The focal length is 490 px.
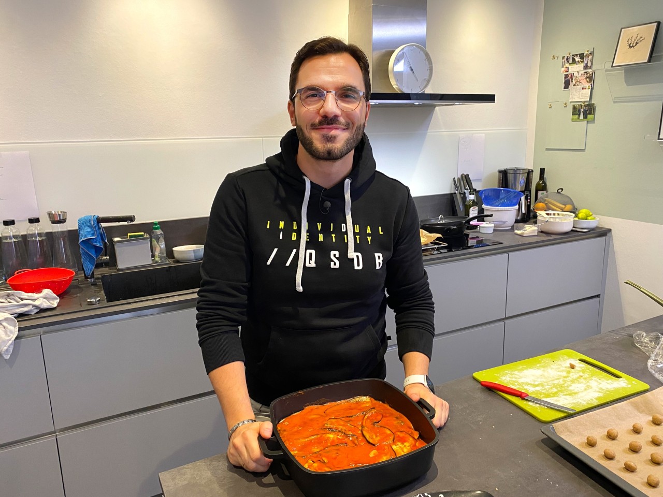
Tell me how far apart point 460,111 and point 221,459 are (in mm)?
2707

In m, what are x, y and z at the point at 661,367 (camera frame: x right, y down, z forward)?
(0.85, 0.31, 1.27)

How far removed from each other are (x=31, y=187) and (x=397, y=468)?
2000 millimetres

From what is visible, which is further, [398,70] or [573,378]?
[398,70]

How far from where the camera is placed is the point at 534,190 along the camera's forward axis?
3379mm

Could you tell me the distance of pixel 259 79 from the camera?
98.1 inches

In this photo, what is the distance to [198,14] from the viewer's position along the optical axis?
2.29 metres

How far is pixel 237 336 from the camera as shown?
1.18 metres

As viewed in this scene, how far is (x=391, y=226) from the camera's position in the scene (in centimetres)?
132

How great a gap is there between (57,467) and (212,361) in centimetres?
113

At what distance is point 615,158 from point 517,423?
2.35 meters

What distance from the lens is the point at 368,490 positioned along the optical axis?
0.79 metres

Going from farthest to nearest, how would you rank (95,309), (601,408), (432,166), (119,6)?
(432,166) > (119,6) > (95,309) > (601,408)

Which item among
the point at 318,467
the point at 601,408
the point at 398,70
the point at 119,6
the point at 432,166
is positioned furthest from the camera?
the point at 432,166

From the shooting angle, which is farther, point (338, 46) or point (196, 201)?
point (196, 201)

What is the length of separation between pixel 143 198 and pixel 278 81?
2.95 feet

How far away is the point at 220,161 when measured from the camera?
2467 millimetres

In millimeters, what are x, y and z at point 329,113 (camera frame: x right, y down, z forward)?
(-4, -324, 1182)

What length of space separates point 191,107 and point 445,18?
1.61 m

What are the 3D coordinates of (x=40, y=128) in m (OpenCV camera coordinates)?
(-1.24, -0.51, 2.09)

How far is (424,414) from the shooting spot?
0.91 metres

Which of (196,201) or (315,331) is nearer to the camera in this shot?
(315,331)

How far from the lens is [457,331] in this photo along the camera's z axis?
2.59 meters
